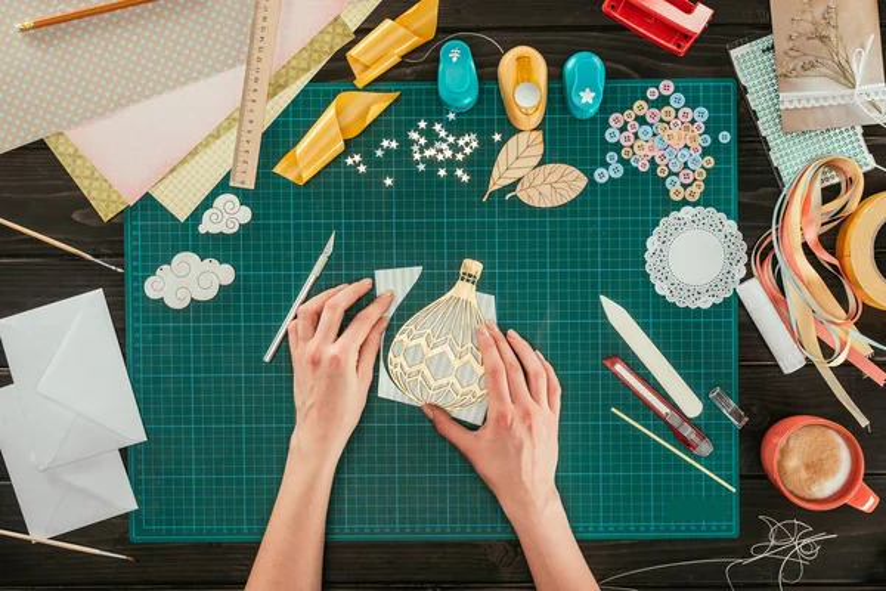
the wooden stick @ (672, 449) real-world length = 147 mm.
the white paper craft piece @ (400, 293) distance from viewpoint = 818 mm.
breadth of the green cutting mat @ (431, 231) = 597 mm.
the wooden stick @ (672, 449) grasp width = 5 mm.
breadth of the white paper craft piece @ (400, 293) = 124 mm.
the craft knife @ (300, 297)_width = 9 mm.
